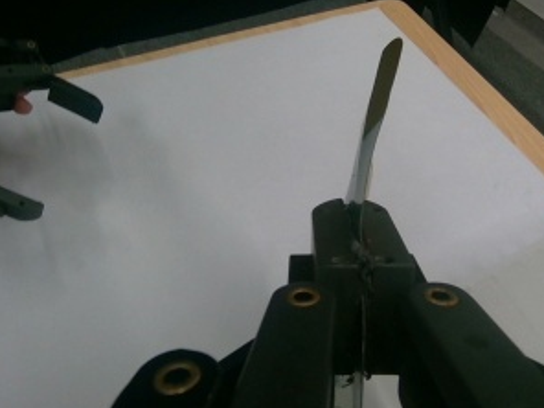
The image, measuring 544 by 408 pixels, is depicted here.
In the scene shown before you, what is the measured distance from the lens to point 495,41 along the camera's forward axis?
58.38 inches

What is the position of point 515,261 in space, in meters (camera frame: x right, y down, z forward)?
(0.194, 0.046, 0.299)

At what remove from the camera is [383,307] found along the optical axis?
78 millimetres

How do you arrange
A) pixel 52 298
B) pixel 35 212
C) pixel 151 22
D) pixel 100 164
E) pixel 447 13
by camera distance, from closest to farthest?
pixel 35 212, pixel 52 298, pixel 100 164, pixel 447 13, pixel 151 22

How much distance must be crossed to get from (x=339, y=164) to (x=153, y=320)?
0.668 ft

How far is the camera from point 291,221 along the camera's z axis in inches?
13.23

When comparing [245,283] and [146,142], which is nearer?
[245,283]

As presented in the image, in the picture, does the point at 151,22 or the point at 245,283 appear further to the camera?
the point at 151,22

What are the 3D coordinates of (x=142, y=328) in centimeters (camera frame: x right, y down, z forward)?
(-9.1, 8.8, 29.1)

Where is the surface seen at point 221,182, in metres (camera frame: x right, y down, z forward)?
(-0.043, -0.018, 0.358)

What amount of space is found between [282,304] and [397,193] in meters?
0.30

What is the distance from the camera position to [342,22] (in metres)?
0.48

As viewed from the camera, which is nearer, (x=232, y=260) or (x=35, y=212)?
(x=35, y=212)

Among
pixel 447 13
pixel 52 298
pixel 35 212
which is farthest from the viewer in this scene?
pixel 447 13

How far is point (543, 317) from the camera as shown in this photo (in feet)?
0.90

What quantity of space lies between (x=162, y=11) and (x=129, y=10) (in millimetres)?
108

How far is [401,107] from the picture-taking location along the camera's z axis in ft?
1.33

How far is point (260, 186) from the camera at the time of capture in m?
0.36

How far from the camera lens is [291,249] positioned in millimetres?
322

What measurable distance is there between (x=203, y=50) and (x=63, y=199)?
0.723 feet

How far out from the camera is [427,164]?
1.201ft

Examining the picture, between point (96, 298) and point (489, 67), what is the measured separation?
1.55 m

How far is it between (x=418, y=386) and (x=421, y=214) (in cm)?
29.6
